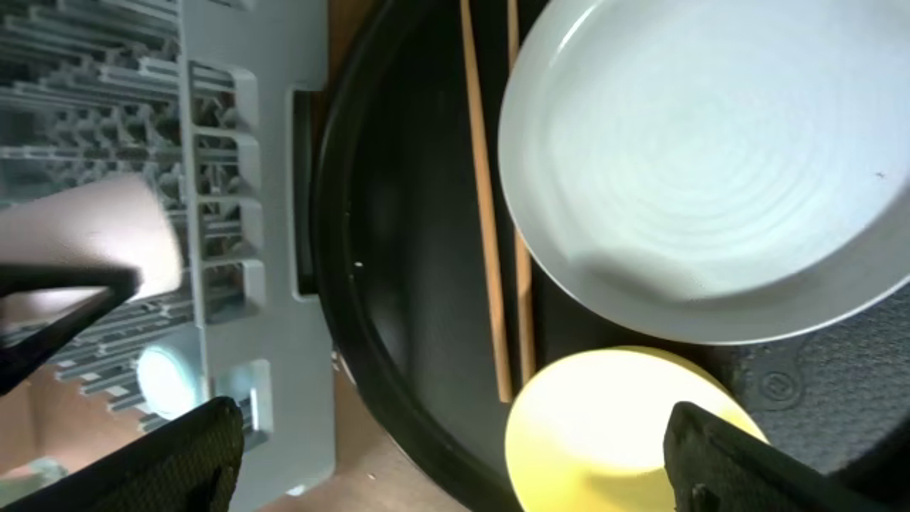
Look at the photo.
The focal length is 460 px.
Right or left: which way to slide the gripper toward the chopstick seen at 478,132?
right
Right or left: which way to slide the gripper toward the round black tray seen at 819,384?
right
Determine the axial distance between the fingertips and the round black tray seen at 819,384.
9.0 centimetres
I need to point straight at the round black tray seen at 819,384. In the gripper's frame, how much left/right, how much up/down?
16.4 centimetres to the right and 6.6 centimetres down
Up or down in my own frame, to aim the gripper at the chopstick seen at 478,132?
up
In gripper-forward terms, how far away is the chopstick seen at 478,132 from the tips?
20.4 centimetres
